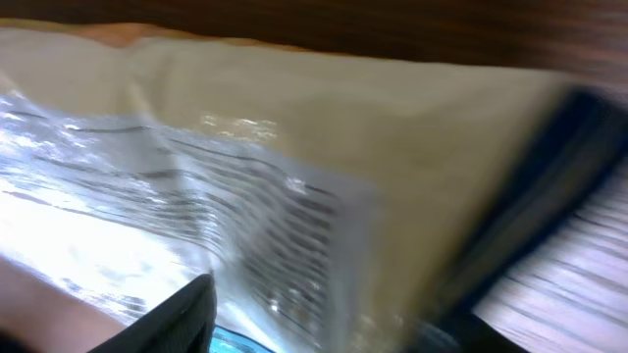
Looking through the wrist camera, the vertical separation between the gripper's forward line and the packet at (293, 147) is 43 mm up.
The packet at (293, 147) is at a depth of 82 mm.
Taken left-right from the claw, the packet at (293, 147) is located 4 mm left.
